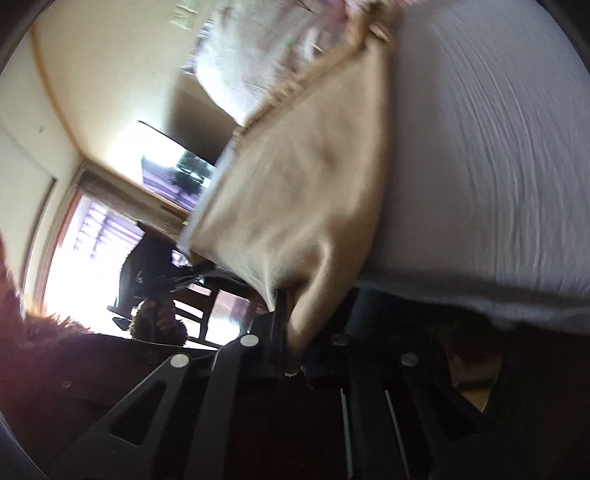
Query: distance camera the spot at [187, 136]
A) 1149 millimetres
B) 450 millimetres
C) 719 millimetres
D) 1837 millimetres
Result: A) 1149 millimetres
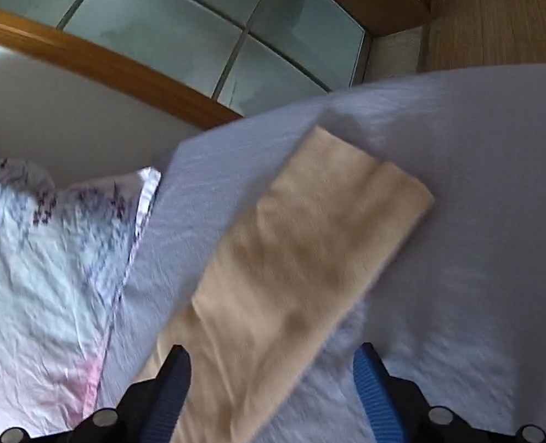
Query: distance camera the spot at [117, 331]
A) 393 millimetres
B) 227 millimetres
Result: A) 393 millimetres
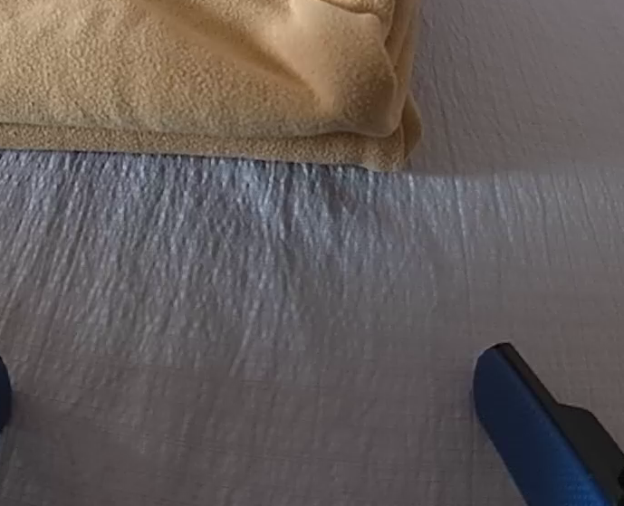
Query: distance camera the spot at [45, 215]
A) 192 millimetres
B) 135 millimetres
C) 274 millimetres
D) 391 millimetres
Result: B) 135 millimetres
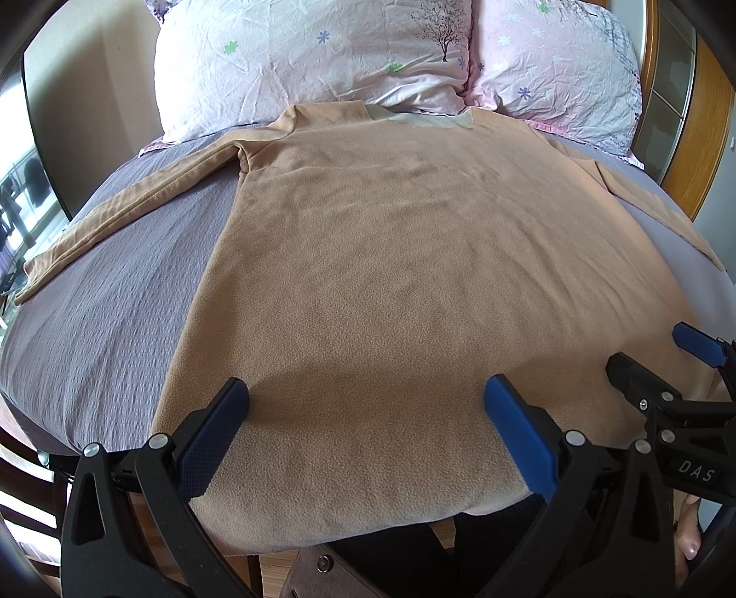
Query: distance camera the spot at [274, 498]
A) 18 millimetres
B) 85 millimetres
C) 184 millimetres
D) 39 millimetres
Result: B) 85 millimetres
